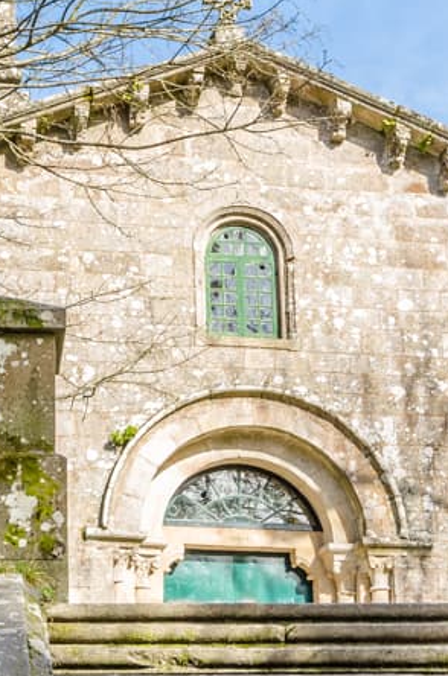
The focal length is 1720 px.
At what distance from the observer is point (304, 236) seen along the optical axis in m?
17.8

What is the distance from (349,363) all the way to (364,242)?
1352mm

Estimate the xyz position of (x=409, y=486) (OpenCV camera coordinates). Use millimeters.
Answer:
(1821, 1455, 17211)

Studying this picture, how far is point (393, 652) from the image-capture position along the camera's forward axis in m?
6.94

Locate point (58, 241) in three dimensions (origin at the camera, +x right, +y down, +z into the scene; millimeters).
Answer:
(-1635, -955, 16994)

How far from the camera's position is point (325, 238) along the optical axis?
17.9 metres

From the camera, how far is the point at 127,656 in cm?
694

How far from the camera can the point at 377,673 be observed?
22.4 feet

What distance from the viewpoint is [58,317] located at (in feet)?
25.4

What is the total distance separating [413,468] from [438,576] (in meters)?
1.07

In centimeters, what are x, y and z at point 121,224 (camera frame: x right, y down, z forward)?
(-103, -114, 1728)

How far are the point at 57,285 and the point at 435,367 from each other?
3.96 m

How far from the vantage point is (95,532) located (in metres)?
16.2

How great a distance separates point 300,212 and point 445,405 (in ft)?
8.09

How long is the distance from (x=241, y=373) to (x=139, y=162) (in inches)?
92.2

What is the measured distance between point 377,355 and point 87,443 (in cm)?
315

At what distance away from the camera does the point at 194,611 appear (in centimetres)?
739

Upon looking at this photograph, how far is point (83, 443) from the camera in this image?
54.2 ft
